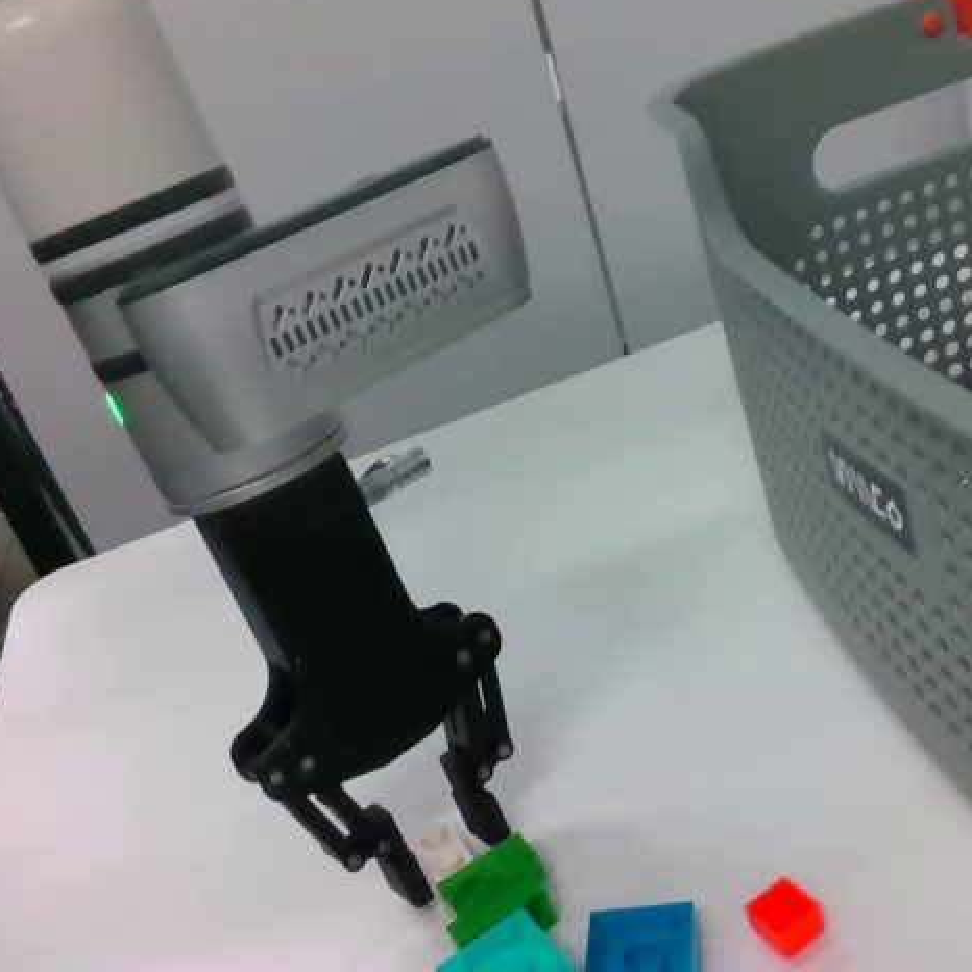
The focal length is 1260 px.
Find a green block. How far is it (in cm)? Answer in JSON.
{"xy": [503, 883], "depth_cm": 39.9}
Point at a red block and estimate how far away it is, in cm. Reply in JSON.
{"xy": [787, 918], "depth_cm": 36.2}
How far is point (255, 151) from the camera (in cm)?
76.6
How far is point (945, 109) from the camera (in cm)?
80.7
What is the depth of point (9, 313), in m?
0.79
